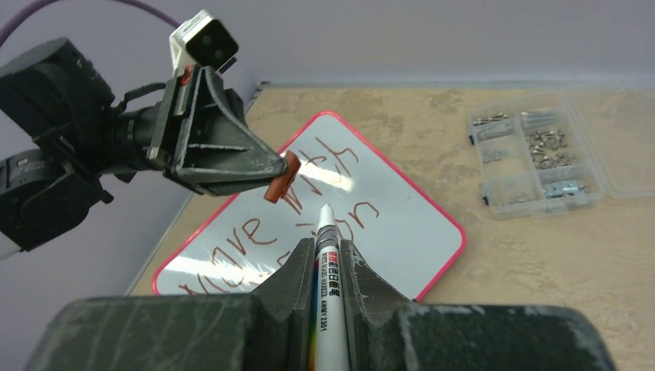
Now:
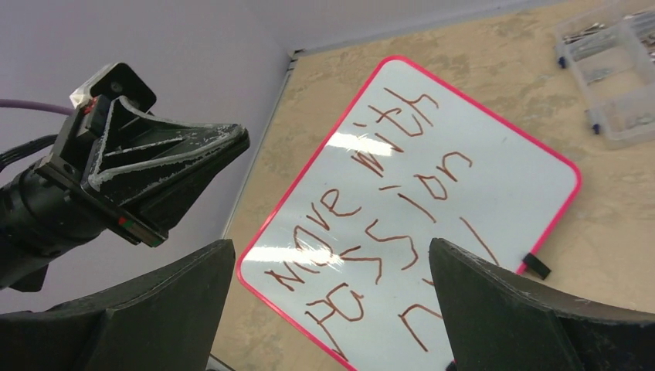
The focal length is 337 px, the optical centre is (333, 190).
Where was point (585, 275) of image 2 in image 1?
hidden
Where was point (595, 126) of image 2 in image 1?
[485, 198]
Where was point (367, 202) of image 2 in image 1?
[283, 235]
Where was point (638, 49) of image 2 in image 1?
[523, 141]
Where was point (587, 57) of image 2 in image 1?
[491, 139]
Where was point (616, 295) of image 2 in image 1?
hidden
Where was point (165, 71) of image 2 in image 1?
[129, 81]
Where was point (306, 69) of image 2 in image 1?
[267, 101]
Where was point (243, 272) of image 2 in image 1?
[159, 283]
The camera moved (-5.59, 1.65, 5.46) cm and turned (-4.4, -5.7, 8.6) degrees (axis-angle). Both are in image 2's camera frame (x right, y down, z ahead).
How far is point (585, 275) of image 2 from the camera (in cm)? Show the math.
Match in image 1: hidden, so can't triangulate
Estimated depth ≈ 36.9 cm
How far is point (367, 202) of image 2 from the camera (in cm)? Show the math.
Match in image 1: (283, 235)
Lens distortion: small
Corrected for the turn = (283, 235) rotated by (4.4, 5.7, -8.6) degrees = (322, 213)
Shift in x = 322 - 367 = -45 px
Pixels from centre = 322 - 333 = -11 px
Depth = (focal length · move right - pixels from centre · move ahead) / shift = (337 · (-5.59) - (-11) · 5.46) / (-45) = (-1883.83 - (-60.06)) / (-45) = -1823.77 / (-45) = 40.5 cm
